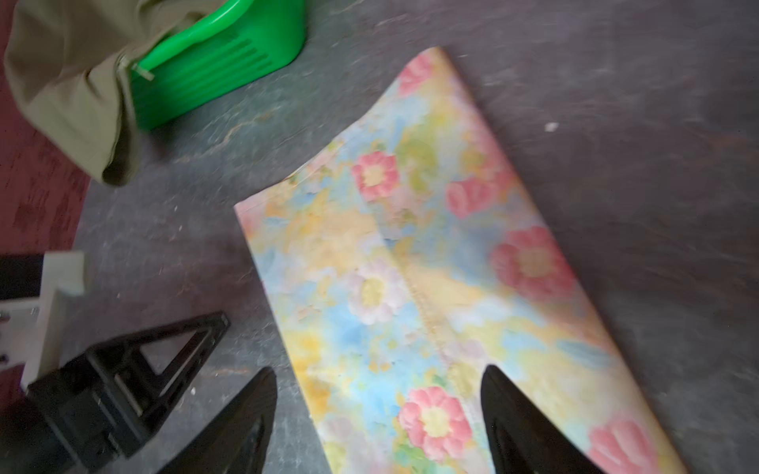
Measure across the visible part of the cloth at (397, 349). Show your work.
Actual span ≈ 21.7 cm
Opposite edges: (306, 402), (563, 256)
Span in pixels = √((563 − 306)² + (402 − 256)²) = 296 px
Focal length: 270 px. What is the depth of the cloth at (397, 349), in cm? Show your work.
Distance from the camera = focal length × actual span ÷ span in pixels = 270 × 21.7 ÷ 296 = 19.8 cm
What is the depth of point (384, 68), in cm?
27.1
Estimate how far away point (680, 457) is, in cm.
15.7
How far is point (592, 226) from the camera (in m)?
0.19
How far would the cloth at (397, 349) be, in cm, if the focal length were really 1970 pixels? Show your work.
Distance from the camera = focal length × actual span ÷ span in pixels = 1970 × 21.7 ÷ 296 = 144.4 cm
